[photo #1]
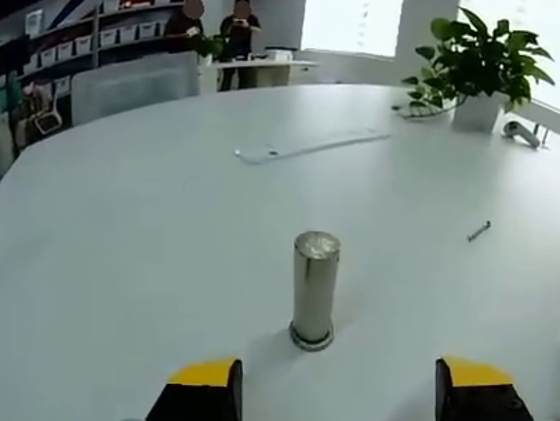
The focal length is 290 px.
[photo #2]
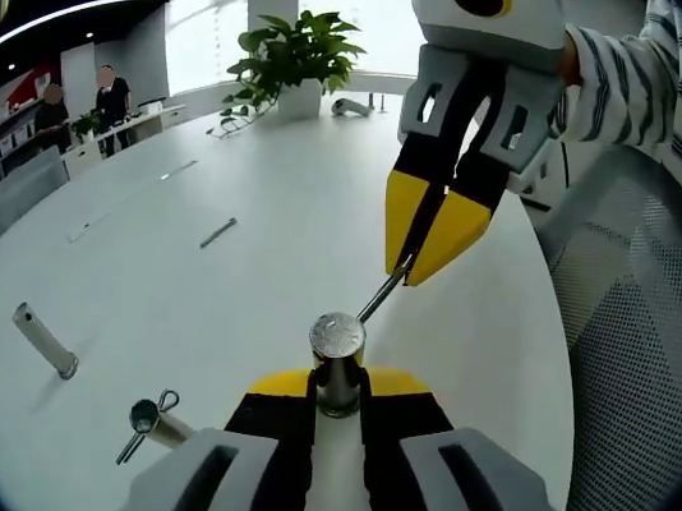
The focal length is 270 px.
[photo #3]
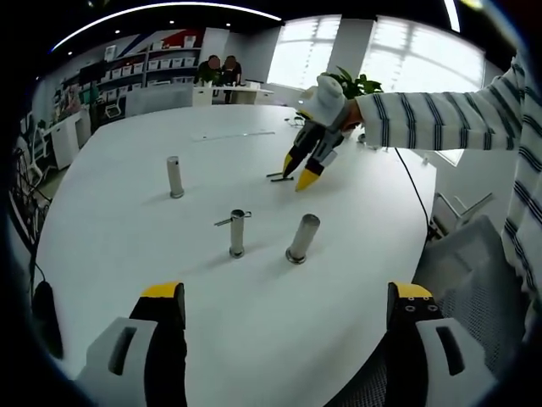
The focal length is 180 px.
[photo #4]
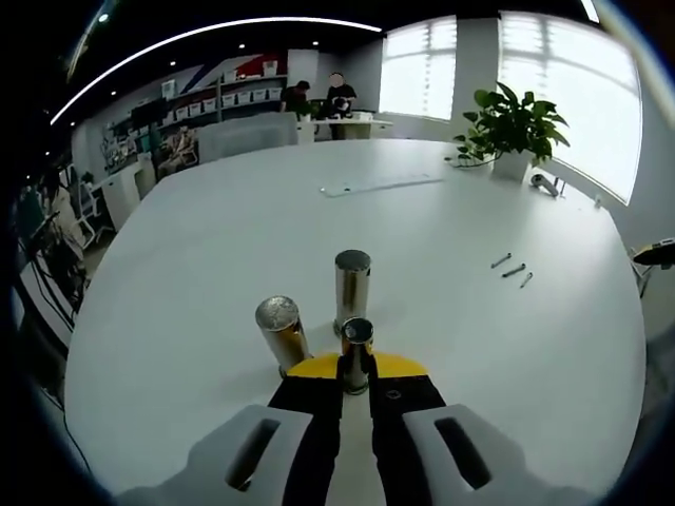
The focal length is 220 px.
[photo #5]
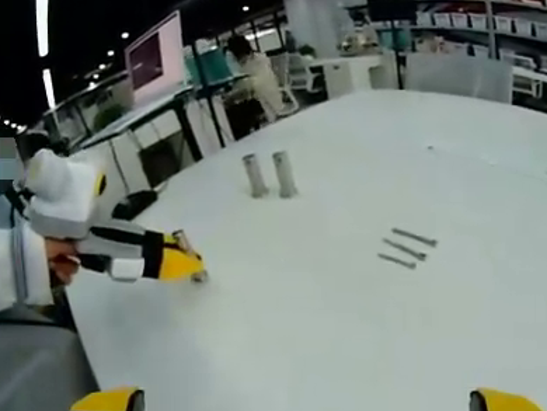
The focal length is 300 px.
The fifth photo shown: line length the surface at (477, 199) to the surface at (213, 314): 34.0 centimeters
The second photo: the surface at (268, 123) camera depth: 70.9 centimeters
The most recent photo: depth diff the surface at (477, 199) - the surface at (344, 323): 9.7 centimeters
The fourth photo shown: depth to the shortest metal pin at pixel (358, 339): 8.9 centimeters
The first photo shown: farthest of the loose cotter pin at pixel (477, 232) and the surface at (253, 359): the loose cotter pin at pixel (477, 232)
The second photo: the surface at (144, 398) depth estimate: 11.7 centimeters
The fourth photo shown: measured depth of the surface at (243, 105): 343.8 centimeters
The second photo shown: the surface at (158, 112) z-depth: 233.0 centimeters
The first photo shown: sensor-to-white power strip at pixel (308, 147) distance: 41.7 centimeters
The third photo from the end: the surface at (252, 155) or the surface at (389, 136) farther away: the surface at (252, 155)
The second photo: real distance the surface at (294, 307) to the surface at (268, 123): 69.8 centimeters
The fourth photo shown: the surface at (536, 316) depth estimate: 16.1 centimeters
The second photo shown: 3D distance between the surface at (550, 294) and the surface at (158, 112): 361.9 centimeters
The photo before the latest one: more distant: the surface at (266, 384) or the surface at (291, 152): the surface at (291, 152)
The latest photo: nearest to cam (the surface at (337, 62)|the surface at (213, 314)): the surface at (213, 314)
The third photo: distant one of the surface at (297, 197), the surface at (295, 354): the surface at (297, 197)
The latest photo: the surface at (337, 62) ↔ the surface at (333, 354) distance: 354.7 centimeters
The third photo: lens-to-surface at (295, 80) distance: 291.5 centimeters
